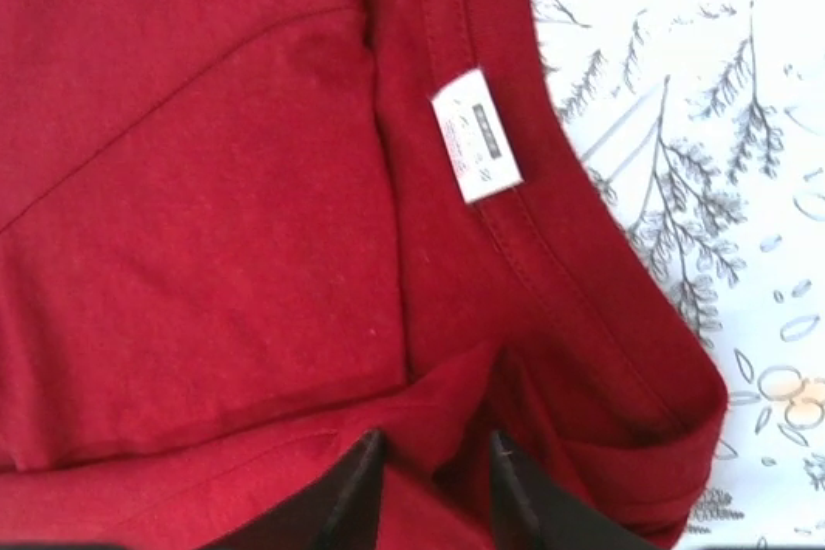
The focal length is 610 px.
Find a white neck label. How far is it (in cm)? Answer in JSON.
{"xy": [477, 149], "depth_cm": 14.0}
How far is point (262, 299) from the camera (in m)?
0.186
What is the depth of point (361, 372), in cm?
18.1
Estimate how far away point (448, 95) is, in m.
0.142
